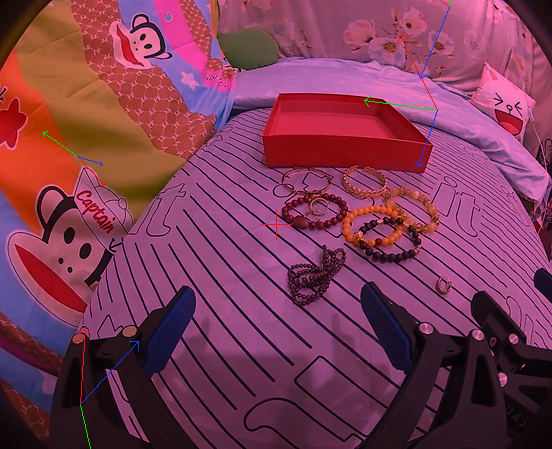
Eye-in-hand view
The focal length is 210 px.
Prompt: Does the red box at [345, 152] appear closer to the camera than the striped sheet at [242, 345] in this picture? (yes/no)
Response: No

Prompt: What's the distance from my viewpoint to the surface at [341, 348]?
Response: 13.4 centimetres

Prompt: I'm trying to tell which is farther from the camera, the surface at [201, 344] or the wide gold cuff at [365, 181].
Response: The wide gold cuff at [365, 181]

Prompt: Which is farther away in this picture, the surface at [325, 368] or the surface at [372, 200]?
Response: The surface at [372, 200]

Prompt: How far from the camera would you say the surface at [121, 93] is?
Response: 25.6 centimetres

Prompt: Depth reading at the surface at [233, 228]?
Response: 22.2 centimetres

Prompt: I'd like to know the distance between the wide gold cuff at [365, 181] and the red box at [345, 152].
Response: 4.7 centimetres

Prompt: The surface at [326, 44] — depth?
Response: 82.9 centimetres

